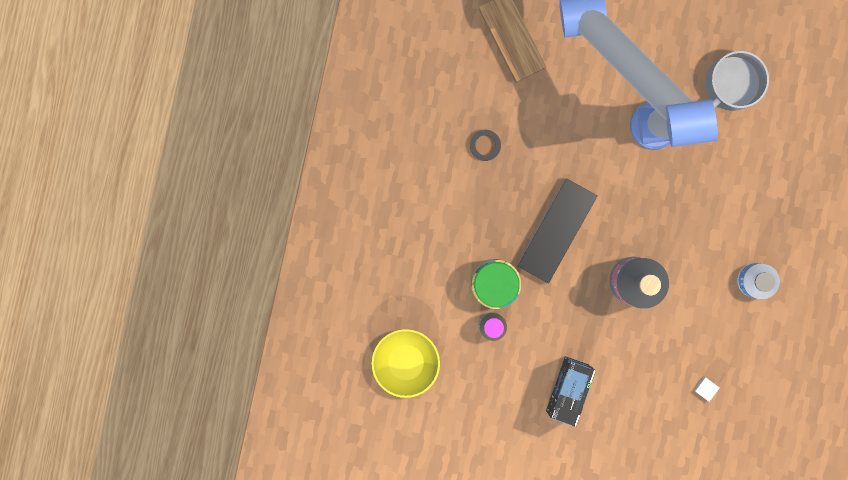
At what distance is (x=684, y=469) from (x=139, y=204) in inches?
46.60

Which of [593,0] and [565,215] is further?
[565,215]

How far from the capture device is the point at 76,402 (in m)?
4.58

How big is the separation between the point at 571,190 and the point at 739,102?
30.2 cm

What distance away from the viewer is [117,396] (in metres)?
4.58

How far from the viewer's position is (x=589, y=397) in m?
3.97

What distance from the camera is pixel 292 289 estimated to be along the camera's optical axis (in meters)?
3.97

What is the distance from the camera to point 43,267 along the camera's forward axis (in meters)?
4.58

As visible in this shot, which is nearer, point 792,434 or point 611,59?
point 611,59

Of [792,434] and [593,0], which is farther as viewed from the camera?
[792,434]

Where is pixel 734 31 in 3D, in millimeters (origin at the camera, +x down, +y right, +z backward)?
(-328, 488, -3971)

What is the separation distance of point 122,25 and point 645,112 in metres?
1.17

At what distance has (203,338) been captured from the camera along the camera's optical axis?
4.58 m

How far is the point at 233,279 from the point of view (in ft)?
15.02

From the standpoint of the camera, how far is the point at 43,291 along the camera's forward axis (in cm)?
457.8

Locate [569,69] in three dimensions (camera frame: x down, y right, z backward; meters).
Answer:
(-0.268, 0.229, -3.971)

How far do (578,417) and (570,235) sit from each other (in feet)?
0.98

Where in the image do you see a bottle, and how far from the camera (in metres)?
(639, 282), 3.698 metres
